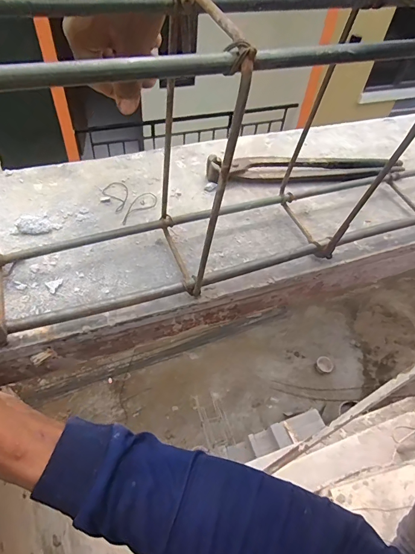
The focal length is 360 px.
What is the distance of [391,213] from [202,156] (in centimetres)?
23.2

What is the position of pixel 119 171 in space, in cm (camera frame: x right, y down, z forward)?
(-10.2, -12.2, 42.1)

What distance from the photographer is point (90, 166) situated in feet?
1.40

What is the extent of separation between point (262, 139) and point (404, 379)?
1.16 meters

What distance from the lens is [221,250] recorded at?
352 millimetres

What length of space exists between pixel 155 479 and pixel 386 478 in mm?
1337

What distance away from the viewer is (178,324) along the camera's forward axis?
331 mm

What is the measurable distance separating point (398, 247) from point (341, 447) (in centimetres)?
253.3

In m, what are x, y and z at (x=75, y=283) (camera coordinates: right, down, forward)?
(-0.114, 0.005, 0.313)

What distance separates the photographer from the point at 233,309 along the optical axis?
0.34m

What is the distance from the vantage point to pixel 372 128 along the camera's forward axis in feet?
1.75

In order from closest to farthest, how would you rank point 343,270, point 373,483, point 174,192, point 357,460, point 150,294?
point 150,294
point 343,270
point 174,192
point 373,483
point 357,460

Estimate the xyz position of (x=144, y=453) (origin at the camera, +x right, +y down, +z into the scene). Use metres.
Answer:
(-0.045, 0.127, 0.261)

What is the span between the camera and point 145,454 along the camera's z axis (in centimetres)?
26.1

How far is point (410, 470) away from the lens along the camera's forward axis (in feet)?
4.17

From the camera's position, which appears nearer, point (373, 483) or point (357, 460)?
point (373, 483)

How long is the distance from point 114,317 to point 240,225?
16.3cm

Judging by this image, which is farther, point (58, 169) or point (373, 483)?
point (373, 483)

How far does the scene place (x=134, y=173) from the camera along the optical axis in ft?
1.38

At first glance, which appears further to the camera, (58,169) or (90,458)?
(58,169)

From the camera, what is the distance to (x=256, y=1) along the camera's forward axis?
204mm

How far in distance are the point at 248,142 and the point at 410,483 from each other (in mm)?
1340

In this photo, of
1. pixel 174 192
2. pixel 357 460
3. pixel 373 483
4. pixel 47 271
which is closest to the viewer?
pixel 47 271
